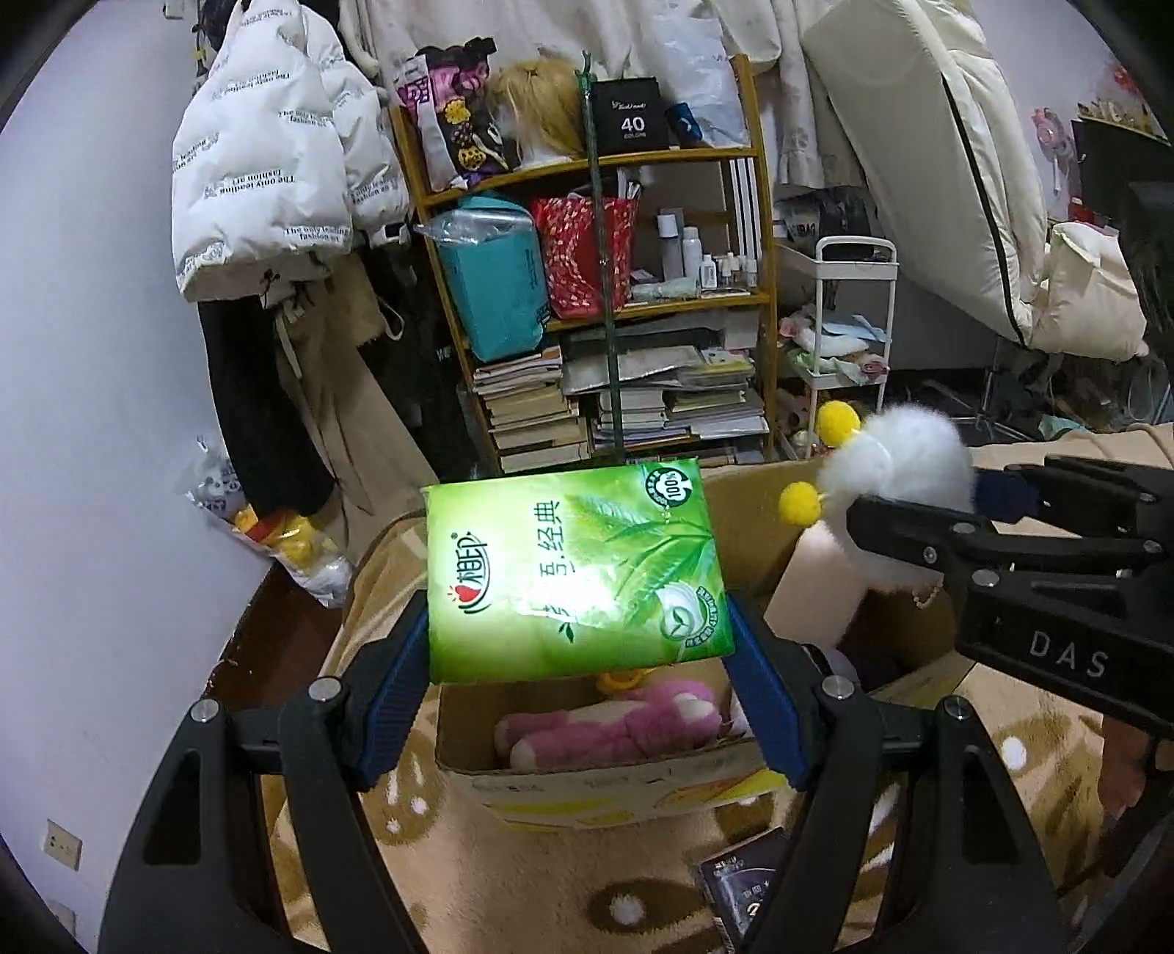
- If a ripple spread out evenly in all directions from the camera, which object would it pass second, the pink plush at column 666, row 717 or the green tissue pack?
- the pink plush
- If a scanner read this picture from top to bottom, which of the pink plush or the green tissue pack would get scanned last?
- the pink plush
